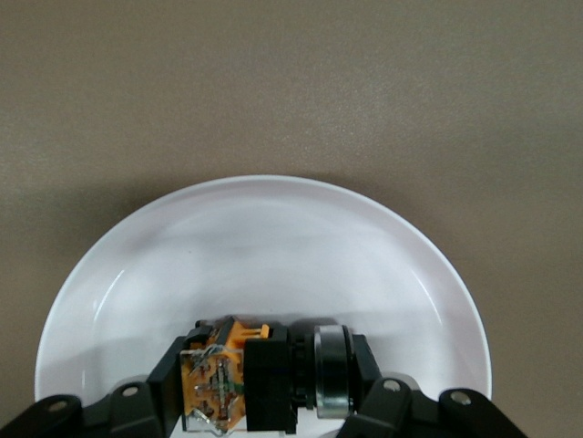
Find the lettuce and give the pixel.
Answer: I can't find the lettuce in this picture.
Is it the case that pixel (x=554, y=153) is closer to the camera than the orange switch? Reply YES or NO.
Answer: NO
